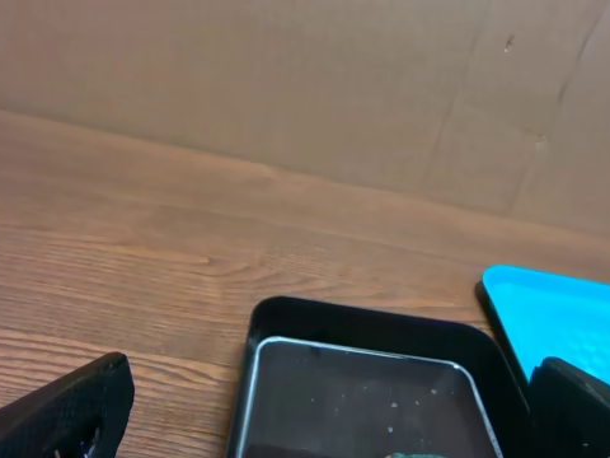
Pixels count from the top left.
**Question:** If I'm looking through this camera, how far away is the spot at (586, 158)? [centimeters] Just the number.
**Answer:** 57.7

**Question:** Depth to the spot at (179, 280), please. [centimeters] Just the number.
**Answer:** 36.5

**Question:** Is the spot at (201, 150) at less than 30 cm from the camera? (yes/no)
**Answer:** No

